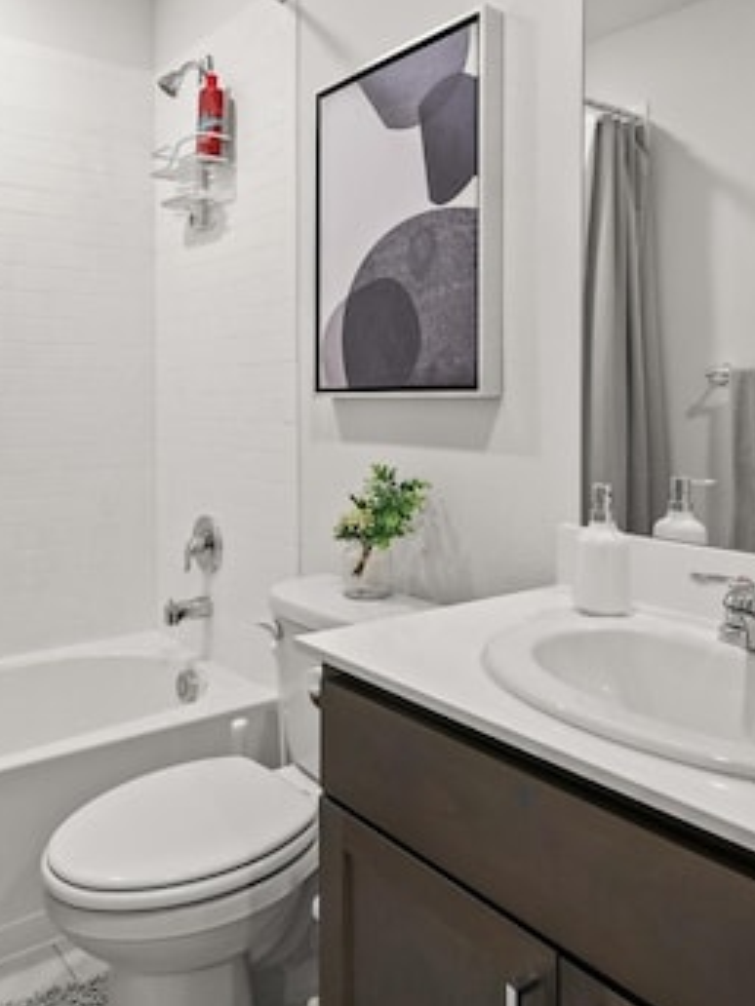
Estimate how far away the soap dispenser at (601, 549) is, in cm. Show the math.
Edges: (601, 482), (601, 616)
Real span ≈ 19.9 cm
Span in pixels = 616 − 482 = 134 px
Focal length ≈ 800 px
Depth = focal length × real span ÷ span in pixels = 800 × 19.9 ÷ 134 = 118.8 cm
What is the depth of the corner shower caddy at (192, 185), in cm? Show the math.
Edges: (194, 132), (194, 238)
Real span ≈ 31.1 cm
Span in pixels = 238 − 132 = 106 px
Depth = focal length × real span ÷ span in pixels = 800 × 31.1 ÷ 106 = 234.7 cm
